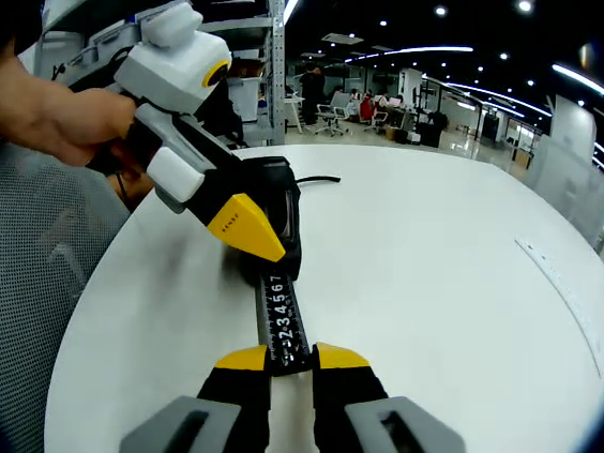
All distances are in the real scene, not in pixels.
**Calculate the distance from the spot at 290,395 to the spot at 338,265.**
12.0 centimeters

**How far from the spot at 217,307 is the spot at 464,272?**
23.4 centimeters

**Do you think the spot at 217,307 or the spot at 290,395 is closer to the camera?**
the spot at 290,395

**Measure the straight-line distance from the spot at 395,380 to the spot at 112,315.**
22.3 centimeters

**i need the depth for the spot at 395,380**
10.8 centimeters

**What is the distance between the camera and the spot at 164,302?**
15.2 centimeters

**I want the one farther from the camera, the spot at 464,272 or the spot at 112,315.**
the spot at 464,272

